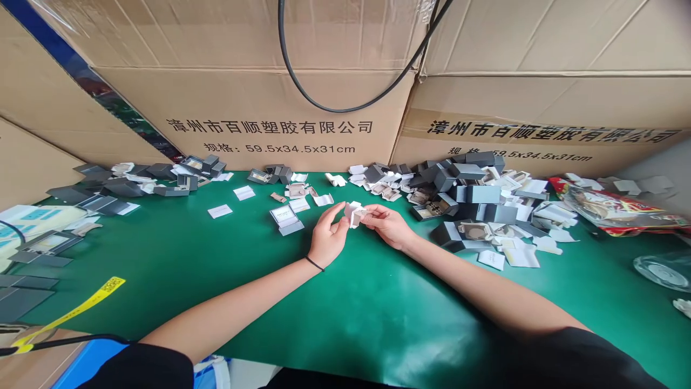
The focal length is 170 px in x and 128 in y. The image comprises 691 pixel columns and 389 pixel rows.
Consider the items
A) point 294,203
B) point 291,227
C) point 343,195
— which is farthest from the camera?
point 343,195

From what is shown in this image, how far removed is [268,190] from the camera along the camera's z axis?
47.6cm

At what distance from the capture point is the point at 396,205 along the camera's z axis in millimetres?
437

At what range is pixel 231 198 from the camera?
453 millimetres

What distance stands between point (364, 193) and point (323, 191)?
122 mm

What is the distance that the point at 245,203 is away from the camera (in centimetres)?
44.0

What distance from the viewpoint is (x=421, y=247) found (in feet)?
0.968

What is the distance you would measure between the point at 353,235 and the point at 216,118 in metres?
0.442

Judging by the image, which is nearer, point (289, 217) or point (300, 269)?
point (300, 269)

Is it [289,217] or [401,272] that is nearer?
[401,272]

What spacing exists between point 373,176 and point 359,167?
0.052 metres

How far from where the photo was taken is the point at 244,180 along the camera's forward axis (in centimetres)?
51.0

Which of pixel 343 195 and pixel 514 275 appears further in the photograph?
pixel 343 195

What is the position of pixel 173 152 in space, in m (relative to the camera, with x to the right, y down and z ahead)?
(-0.533, -0.176, 0.536)

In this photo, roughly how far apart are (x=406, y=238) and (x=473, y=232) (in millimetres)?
138

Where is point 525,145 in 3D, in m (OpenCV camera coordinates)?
(0.420, -0.154, 0.402)

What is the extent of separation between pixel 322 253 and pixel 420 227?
244 mm

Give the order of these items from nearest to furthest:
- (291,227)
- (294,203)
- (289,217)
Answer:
(291,227) → (289,217) → (294,203)

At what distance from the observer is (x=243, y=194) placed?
0.459m

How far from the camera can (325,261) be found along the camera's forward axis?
28.7 cm

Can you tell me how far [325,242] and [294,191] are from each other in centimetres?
22.8

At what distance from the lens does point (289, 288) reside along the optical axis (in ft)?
0.907

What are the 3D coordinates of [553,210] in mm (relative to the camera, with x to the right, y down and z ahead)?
(425, 41, 351)
